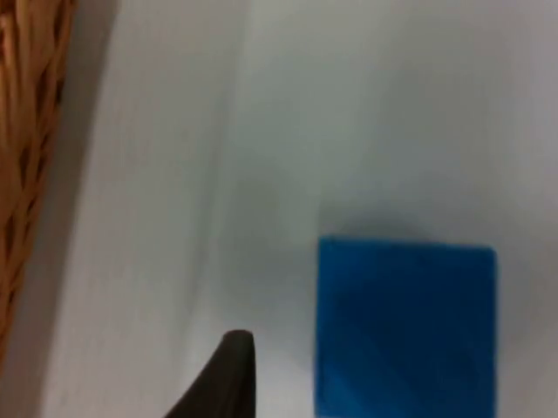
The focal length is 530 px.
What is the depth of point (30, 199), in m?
0.194
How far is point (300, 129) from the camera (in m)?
0.207
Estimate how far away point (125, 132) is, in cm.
21.1
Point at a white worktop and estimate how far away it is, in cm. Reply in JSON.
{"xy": [349, 113], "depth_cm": 20.6}
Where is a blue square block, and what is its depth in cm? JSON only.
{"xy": [404, 326], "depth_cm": 14.6}
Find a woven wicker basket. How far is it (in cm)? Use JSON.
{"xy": [26, 156], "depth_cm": 17.5}
